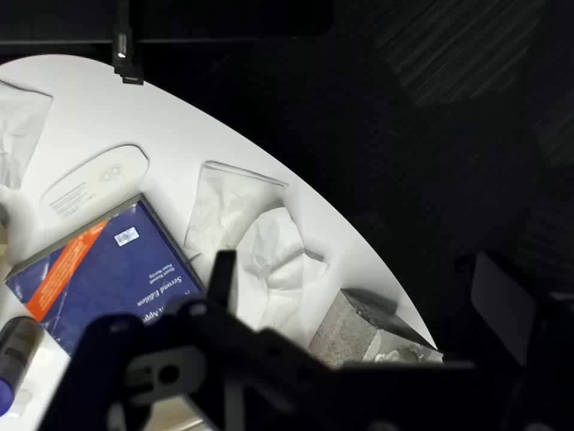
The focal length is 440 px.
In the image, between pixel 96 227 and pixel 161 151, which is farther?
pixel 161 151

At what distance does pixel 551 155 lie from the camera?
1.659m

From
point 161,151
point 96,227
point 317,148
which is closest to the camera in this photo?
point 96,227

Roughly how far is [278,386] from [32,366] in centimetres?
61.8

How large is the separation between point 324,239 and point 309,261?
4.6cm

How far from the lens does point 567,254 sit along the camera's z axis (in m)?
1.797

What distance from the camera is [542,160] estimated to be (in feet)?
5.421

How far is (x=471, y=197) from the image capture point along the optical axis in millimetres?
1617

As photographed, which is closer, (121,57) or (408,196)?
(121,57)

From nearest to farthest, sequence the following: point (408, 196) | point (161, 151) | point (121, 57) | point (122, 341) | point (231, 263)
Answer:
1. point (122, 341)
2. point (231, 263)
3. point (121, 57)
4. point (161, 151)
5. point (408, 196)

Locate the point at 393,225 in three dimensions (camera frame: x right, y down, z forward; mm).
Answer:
(377, 37, 1568)

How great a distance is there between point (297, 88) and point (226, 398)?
1.345 meters

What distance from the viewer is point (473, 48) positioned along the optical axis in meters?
1.480

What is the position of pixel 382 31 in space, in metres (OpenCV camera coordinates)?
(0.301, -0.578, 1.394)

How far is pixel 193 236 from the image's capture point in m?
0.600

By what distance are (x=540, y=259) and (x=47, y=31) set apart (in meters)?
1.845

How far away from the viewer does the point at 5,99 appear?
1.629ft

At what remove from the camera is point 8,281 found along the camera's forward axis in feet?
1.653

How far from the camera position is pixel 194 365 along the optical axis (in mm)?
112

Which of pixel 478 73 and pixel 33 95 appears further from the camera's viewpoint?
pixel 478 73

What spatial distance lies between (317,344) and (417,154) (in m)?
1.016

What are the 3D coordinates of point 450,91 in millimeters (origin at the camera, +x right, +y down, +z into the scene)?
(549, -417, 1498)

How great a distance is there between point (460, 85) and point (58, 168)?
135.2 centimetres
